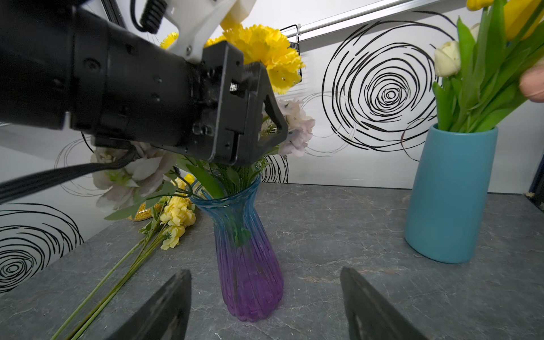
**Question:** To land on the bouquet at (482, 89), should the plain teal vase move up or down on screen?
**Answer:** up

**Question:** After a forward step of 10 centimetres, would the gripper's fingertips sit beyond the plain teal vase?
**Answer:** no

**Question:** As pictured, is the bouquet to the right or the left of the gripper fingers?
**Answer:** right

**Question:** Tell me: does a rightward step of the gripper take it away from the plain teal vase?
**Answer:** no

